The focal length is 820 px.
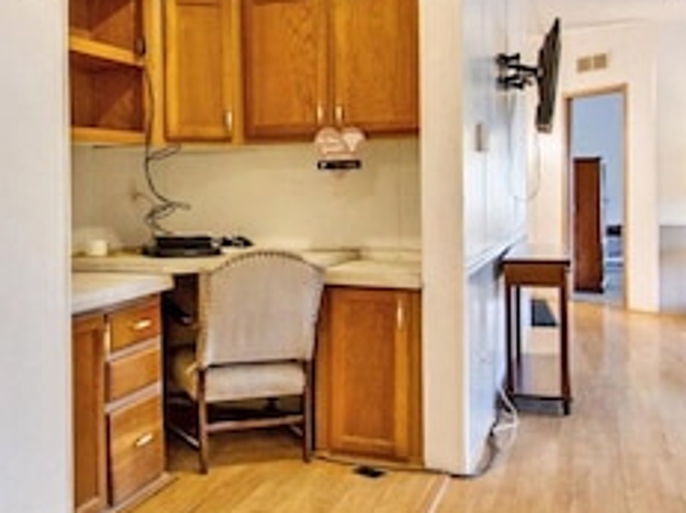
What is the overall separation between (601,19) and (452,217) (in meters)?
5.17

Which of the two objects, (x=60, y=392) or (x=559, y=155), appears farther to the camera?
(x=559, y=155)

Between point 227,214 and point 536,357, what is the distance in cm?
272

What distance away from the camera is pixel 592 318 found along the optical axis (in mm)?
7680

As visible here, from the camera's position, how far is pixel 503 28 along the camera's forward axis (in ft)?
15.7

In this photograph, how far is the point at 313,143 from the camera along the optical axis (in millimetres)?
4014

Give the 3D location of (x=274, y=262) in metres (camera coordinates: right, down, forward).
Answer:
(-0.29, 0.01, 3.34)

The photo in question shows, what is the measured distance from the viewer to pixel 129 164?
419cm

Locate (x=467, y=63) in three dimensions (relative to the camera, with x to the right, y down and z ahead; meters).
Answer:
(0.50, -0.82, 3.49)

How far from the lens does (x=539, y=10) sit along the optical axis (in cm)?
705

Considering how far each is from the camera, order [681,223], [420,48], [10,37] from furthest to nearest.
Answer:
[681,223] > [420,48] > [10,37]

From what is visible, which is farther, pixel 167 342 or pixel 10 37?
pixel 167 342

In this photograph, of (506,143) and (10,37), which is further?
(506,143)

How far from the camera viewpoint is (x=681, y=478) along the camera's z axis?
357 centimetres

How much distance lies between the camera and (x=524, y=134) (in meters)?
6.36

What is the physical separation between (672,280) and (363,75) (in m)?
5.21

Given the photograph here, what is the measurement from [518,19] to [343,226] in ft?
7.79

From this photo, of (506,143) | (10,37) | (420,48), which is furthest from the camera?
(506,143)

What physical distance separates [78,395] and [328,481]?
3.70ft

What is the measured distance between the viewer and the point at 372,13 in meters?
3.74

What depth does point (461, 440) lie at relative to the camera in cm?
346

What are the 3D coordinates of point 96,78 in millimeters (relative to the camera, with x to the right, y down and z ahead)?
(-1172, -845, 3711)

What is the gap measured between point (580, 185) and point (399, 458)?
6.60 m
